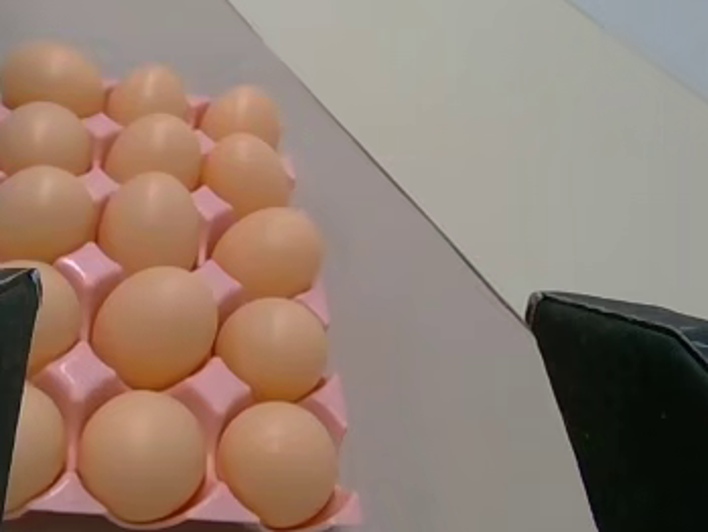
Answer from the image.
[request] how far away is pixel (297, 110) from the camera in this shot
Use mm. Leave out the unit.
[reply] 472
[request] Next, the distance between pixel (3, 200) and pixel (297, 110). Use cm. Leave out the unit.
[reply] 22.4
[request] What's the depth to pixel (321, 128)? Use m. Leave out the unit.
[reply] 0.465
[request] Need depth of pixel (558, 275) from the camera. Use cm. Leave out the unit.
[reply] 43.2
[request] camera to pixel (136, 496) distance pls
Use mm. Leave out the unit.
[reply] 226
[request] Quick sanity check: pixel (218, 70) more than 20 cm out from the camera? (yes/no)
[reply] Yes
